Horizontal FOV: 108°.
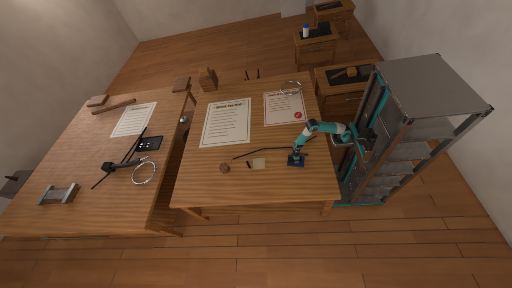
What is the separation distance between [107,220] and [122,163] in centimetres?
64.2

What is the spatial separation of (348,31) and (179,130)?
4.197 meters

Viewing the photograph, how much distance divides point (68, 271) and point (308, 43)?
5075 millimetres

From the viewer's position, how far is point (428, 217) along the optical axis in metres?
2.133

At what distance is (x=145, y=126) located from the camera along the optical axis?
267.9 centimetres

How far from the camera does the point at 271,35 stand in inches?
202.26

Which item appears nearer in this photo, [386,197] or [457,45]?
[386,197]

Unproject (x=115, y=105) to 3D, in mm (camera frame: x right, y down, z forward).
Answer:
(-2234, -612, 2982)

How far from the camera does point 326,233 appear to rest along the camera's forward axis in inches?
87.95

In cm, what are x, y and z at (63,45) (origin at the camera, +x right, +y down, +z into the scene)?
(-434.2, -222.2, 423.1)

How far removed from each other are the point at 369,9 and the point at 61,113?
7.077 metres

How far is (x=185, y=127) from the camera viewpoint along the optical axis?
3302 millimetres

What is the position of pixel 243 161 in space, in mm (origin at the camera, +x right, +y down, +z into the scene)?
(-138, 194, 2076)

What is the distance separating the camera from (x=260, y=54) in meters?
4.705

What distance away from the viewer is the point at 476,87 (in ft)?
6.680

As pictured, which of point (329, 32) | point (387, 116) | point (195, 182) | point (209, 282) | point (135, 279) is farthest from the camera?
point (329, 32)

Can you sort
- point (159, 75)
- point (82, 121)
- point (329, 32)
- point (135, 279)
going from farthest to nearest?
point (159, 75) > point (329, 32) > point (82, 121) > point (135, 279)

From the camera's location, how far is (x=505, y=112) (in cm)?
179.4

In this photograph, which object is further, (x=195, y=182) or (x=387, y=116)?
(x=195, y=182)

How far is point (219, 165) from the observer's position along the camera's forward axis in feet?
6.620

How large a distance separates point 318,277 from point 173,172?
229.4 cm

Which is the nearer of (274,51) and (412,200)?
(412,200)

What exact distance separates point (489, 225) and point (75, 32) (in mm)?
8093
